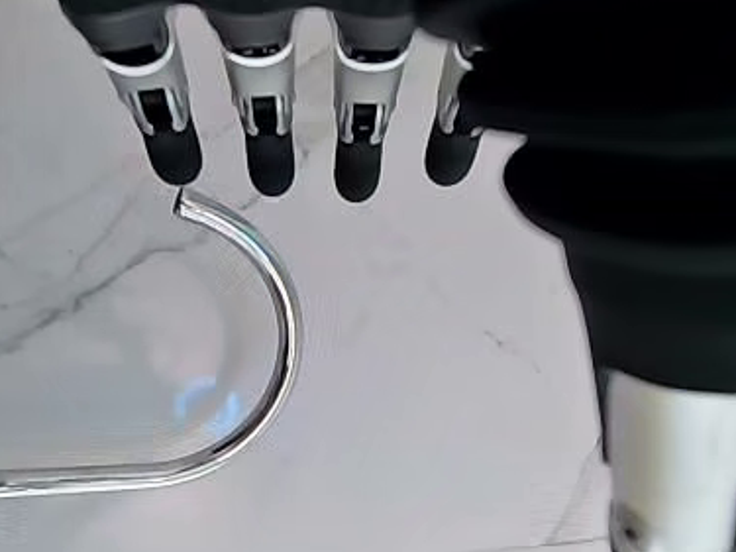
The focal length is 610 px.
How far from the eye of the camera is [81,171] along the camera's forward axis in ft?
1.65

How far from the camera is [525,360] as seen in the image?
680mm

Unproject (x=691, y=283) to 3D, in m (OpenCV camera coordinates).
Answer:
(0.062, 0.002, 0.120)

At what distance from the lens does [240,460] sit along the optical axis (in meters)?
0.54

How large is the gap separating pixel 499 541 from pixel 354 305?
315mm

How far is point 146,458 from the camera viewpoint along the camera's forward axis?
0.50m

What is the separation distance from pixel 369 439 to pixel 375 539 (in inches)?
4.06

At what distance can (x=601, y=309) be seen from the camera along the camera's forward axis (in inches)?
5.40

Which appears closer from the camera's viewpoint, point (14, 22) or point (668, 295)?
point (668, 295)

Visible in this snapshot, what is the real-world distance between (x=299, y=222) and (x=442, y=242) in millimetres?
155

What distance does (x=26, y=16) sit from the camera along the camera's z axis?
1.623 feet

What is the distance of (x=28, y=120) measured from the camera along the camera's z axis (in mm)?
488

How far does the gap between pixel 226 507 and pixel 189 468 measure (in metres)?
0.10

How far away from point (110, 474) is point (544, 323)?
47.8 cm

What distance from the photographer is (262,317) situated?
1.824ft

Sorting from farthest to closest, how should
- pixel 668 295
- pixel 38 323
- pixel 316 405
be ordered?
pixel 316 405, pixel 38 323, pixel 668 295

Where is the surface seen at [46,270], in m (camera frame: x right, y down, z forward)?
(-0.254, -0.004, 0.484)

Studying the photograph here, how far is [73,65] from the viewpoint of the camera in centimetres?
50.6

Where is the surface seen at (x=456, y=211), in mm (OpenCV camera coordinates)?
(90, -65, 650)

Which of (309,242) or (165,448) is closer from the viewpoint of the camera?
(165,448)

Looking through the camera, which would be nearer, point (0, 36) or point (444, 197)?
point (0, 36)

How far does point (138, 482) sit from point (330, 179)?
31.8 cm

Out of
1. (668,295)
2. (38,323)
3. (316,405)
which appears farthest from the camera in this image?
(316,405)
